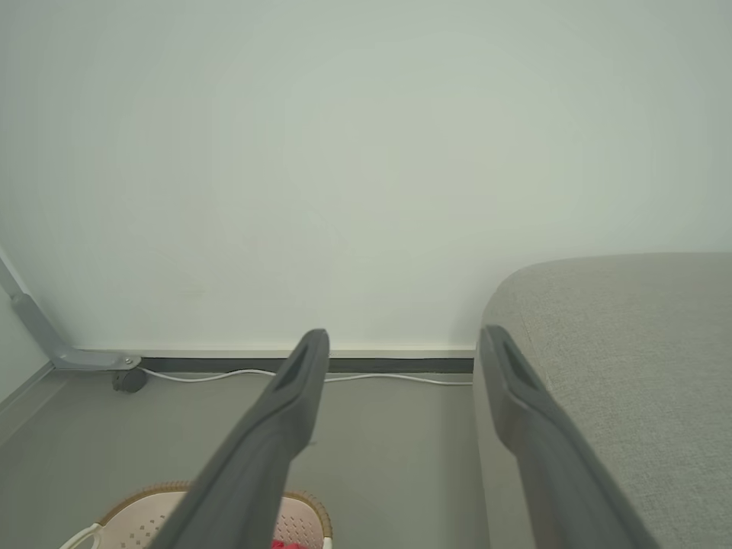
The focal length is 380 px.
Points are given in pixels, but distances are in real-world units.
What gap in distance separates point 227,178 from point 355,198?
221mm

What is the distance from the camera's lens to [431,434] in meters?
0.679

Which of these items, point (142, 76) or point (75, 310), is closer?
point (142, 76)

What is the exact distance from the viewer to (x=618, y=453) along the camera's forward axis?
23.3 cm

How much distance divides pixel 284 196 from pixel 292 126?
0.382 feet

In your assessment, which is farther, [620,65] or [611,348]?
[620,65]

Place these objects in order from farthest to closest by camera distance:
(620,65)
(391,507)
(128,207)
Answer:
1. (128,207)
2. (391,507)
3. (620,65)

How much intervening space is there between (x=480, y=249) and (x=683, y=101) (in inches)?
14.07

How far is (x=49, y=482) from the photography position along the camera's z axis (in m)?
0.692

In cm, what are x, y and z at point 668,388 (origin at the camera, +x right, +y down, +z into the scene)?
(23.0, 8.6, 25.8)

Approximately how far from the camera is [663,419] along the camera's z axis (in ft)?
0.782

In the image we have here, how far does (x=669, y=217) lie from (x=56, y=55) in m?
1.005

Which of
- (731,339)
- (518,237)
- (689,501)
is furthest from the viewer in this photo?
(518,237)

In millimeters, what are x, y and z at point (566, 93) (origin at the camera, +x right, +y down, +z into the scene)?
(285, -259, 530)

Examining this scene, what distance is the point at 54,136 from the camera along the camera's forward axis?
0.687 metres

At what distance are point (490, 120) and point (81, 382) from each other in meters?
1.071

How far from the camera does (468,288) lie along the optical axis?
714mm

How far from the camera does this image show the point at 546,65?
517mm

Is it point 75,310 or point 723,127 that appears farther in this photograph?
point 75,310

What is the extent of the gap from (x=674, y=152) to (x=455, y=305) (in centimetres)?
42.9

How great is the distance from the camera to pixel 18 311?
2.739ft

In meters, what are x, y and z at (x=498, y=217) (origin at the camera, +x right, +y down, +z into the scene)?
(0.226, -0.098, 0.636)

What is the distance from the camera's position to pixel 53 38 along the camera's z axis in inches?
23.90
